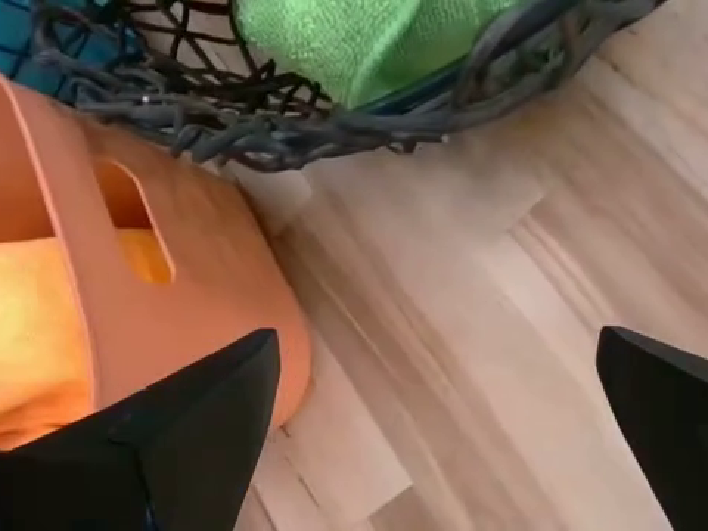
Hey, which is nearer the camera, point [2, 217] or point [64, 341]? point [64, 341]
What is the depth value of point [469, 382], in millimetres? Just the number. 198
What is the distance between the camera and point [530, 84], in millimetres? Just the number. 147
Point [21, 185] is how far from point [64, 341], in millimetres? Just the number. 91
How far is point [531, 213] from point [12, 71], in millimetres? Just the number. 316
